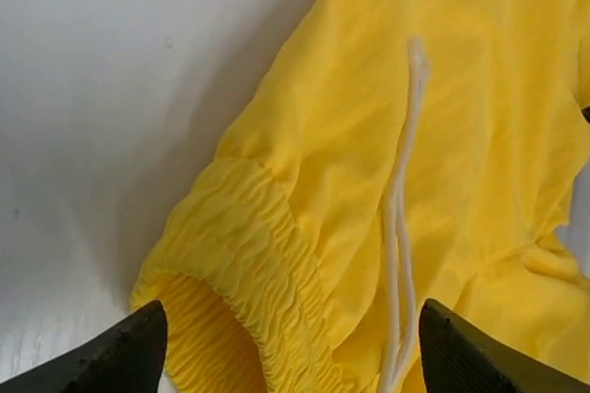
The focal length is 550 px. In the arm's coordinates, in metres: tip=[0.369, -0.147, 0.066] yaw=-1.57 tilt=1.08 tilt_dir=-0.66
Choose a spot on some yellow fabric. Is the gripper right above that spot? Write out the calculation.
Yellow fabric: pixel (261, 270)
Spot straight below the gripper: (250, 304)
Gap right in the image ≈ 0.006 m
Gap up in the image ≈ 0.010 m
Image right, in the arm's axes = (cos(yaw), sin(yaw)) = (cos(-1.57), sin(-1.57)) = (0.001, -1.000)
Image up, in the arm's axes = (-sin(yaw), cos(yaw)) = (1.000, 0.001)
Move = gap right * image right + gap up * image up = 0.006 * (0.001, -1.000) + 0.010 * (1.000, 0.001) = (0.010, -0.006) m
Goal = tip + move = (0.369, -0.147) + (0.010, -0.006) = (0.379, -0.153) m
Length of the move = sqrt(0.010^2 + (-0.006)^2) = 0.012 m
Lined up (within 0.02 m)? 0.012 < 0.02, so yes
